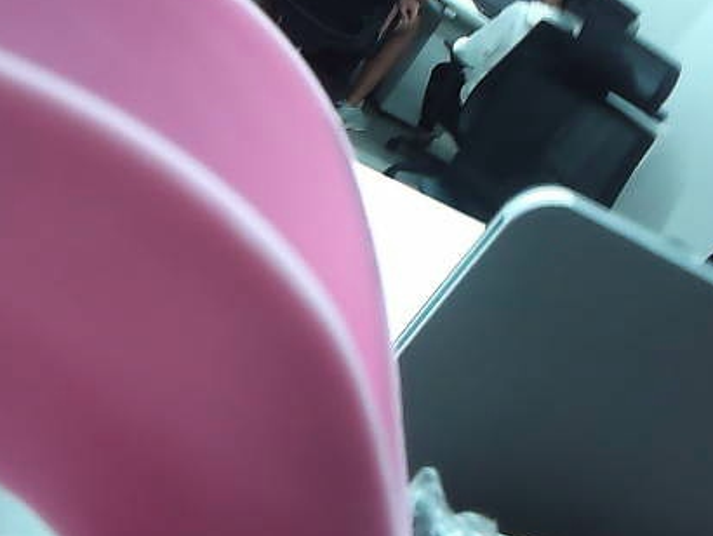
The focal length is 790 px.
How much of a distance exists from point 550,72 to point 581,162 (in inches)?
9.90

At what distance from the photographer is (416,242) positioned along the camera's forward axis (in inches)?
47.14

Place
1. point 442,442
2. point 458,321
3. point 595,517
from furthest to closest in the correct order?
1. point 595,517
2. point 442,442
3. point 458,321

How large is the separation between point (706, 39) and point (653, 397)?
3.72 metres

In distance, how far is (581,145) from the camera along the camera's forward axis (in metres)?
2.05

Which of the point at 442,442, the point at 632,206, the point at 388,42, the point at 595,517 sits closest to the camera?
the point at 442,442

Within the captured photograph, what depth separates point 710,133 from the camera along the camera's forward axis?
3646 mm

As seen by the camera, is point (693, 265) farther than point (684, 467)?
No

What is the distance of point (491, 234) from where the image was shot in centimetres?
54.8

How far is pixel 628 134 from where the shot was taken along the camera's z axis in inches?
79.17

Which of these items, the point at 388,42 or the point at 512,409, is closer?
the point at 512,409

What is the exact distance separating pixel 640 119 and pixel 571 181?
0.23m

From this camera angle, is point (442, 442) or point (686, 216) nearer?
point (442, 442)

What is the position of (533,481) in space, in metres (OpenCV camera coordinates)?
(0.155, 0.186, 0.714)

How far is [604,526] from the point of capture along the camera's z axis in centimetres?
77.1

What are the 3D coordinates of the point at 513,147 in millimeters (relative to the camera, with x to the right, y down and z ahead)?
(425, -326, 2117)

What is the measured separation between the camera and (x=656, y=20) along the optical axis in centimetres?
408.9

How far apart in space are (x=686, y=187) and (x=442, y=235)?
9.102 ft

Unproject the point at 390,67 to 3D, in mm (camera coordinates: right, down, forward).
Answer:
(147, -871, 3374)

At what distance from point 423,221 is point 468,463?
2.094 ft

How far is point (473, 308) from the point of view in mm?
582

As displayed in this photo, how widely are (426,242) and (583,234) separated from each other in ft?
2.20

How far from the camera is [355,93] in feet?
11.11
